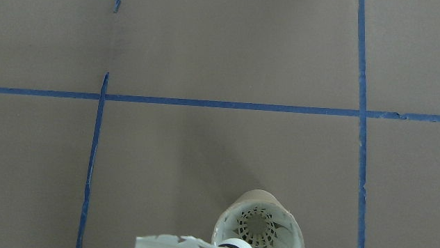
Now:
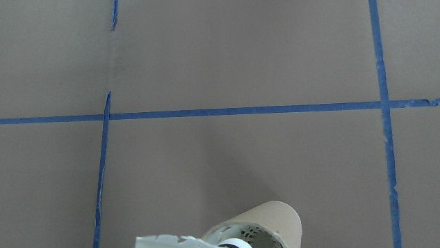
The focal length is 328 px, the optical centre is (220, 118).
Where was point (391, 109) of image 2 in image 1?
[368, 118]
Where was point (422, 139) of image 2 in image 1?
[391, 147]
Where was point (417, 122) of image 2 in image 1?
[388, 131]
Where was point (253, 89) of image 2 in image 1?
[248, 86]
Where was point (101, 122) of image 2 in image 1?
[97, 101]
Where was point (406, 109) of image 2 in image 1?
[380, 120]
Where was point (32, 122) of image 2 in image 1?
[23, 93]
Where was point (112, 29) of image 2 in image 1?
[115, 11]
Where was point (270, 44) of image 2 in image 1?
[268, 47]
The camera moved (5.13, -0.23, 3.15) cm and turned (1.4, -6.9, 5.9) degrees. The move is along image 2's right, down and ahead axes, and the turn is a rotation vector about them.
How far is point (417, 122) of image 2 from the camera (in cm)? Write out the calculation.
In image 1: (388, 131)
Lens distortion: small
Corrected for the turn = (388, 131) rotated by (-1.4, 6.9, -5.9) degrees = (442, 120)
Disparity in x = 442 − 417 = 25 px
Pixels from centre = 442 − 220 = 222 px
Depth = (focal length × move right − pixels from centre × move ahead) / disparity = (328 × 5.13 − 222 × 3.15) / 25 = (1682.64 − 699.3) / 25 = 983.34 / 25 = 39.3 cm
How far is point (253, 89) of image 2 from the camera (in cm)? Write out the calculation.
In image 1: (248, 86)
Lens distortion: small
Corrected for the turn = (248, 86) rotated by (-1.4, 6.9, -5.9) degrees = (285, 89)
Disparity in x = 285 − 253 = 32 px
Pixels from centre = 285 − 220 = 65 px
Depth = (focal length × move right − pixels from centre × move ahead) / disparity = (328 × 5.13 − 65 × 3.15) / 32 = (1682.64 − 204.75) / 32 = 1477.89 / 32 = 46.2 cm
